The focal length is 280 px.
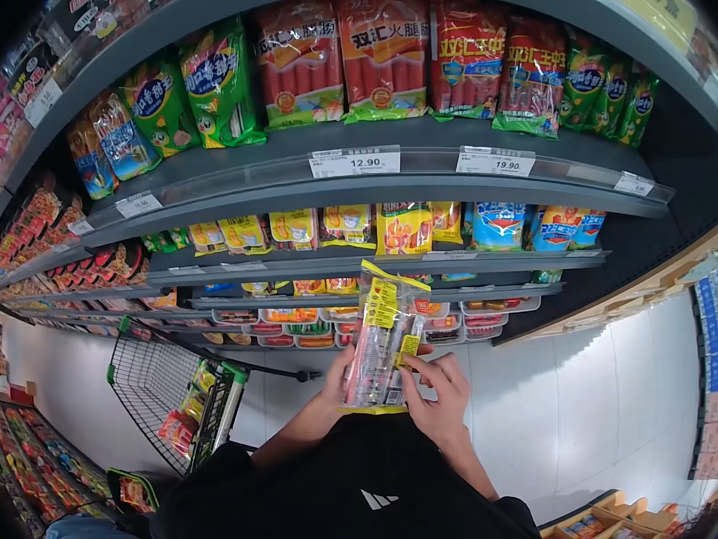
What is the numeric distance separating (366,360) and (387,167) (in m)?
0.241

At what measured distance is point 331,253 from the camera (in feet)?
1.832

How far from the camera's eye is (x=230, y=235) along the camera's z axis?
526 mm

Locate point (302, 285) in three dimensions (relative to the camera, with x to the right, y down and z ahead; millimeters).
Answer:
(-150, 43, 725)

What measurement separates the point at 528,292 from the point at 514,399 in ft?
3.167

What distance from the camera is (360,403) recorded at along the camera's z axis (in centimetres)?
34.5

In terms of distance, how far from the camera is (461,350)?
1.475 metres

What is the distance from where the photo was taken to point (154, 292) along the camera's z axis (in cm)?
65.9

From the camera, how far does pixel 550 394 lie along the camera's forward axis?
4.062 feet

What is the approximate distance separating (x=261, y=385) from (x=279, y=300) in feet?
3.232

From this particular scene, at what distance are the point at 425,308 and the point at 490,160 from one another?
0.213 meters

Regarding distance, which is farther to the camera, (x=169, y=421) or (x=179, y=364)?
(x=179, y=364)

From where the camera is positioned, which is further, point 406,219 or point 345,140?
point 406,219

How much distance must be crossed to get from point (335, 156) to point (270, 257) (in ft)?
1.042

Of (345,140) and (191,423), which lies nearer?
(345,140)

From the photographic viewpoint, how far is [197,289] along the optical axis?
80.0 cm

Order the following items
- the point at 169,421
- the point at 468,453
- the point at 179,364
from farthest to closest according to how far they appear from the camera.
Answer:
the point at 179,364 > the point at 169,421 > the point at 468,453

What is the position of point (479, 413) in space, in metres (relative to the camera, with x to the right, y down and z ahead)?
(0.660, 0.787, 1.274)

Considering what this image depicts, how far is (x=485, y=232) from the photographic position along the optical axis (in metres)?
0.481

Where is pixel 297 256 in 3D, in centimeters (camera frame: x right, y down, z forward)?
(-12.5, -2.8, 55.5)

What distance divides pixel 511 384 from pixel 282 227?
149.2 cm

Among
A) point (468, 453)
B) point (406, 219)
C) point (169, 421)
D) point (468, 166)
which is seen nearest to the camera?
point (468, 166)

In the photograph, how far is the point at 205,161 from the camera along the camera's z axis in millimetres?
372
